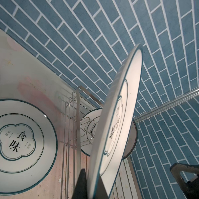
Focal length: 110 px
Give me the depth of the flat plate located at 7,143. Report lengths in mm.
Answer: 229 millimeters
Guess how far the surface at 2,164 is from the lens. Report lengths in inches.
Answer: 8.0 inches
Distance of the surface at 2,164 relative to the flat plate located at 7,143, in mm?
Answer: 43 millimeters
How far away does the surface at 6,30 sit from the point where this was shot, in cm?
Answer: 40.3 centimeters
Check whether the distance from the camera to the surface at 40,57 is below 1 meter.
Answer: yes
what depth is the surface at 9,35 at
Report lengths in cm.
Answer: 41.4 centimeters
